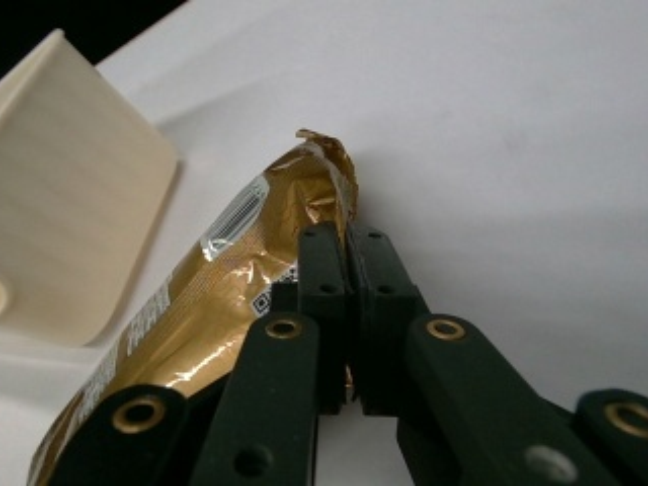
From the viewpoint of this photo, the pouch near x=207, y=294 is one hundred thirty-five millimetres away.
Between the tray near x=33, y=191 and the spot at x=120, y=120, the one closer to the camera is the tray near x=33, y=191.
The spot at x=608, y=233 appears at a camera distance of one hundred twelve millimetres.
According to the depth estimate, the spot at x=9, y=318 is one hundred seventy-eight millimetres from the camera.
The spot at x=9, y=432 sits two hundred thirty-three millimetres from the camera.
